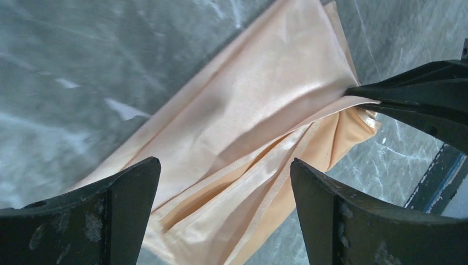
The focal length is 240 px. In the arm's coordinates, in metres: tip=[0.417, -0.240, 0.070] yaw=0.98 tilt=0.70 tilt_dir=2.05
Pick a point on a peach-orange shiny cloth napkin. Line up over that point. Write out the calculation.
Peach-orange shiny cloth napkin: at (260, 112)
Where the gripper would land: (201, 137)
Error right in the picture ~ 0.055 m
Error up in the picture ~ 0.017 m
Picture right, in the arm's axes = (cos(yaw), sin(yaw)) = (cos(0.98), sin(0.98)) = (0.557, 0.830)
Picture up, in the arm's axes = (-sin(yaw), cos(yaw)) = (-0.830, 0.557)
Move = error right * picture right + error up * picture up = 0.055 * (0.557, 0.830) + 0.017 * (-0.830, 0.557) = (0.017, 0.055) m
New position = tip + move = (0.417, -0.240) + (0.017, 0.055) = (0.434, -0.185) m
Length of the move = sqrt(0.017**2 + 0.055**2) = 0.058 m
Lined up to begin with (within 0.02 m)? 0.058 >= 0.02, so no
